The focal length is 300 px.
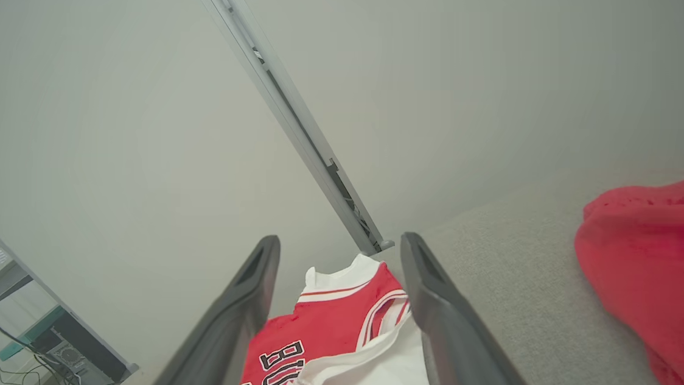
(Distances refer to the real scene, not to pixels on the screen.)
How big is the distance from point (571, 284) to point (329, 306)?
25.8cm

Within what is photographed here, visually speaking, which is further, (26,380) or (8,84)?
(26,380)

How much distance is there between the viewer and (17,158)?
0.71m

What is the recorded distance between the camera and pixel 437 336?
7.5cm

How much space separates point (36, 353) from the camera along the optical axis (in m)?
1.02

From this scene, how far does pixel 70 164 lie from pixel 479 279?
0.92 m

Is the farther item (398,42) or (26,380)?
(26,380)

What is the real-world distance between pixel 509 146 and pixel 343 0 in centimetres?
46.0

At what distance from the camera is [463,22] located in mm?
615

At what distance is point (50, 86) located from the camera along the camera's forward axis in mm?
668

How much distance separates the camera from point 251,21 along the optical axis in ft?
2.13

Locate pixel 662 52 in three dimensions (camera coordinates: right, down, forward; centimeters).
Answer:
(60.9, -26.8, 56.7)

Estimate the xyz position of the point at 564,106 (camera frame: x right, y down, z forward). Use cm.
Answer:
(45.3, -17.4, 62.3)

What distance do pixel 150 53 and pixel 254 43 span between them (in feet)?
0.76

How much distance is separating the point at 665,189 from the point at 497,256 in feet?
0.49

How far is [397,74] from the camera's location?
657mm

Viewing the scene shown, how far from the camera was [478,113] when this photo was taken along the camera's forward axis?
653 mm

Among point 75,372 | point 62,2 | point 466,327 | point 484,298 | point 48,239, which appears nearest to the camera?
point 466,327

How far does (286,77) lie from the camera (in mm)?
676

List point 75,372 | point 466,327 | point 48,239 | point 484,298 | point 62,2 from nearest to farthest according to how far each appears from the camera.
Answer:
1. point 466,327
2. point 484,298
3. point 62,2
4. point 48,239
5. point 75,372

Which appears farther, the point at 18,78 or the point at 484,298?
the point at 18,78

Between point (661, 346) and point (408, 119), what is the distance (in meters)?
0.58

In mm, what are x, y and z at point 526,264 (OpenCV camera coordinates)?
(184, 71, 295)
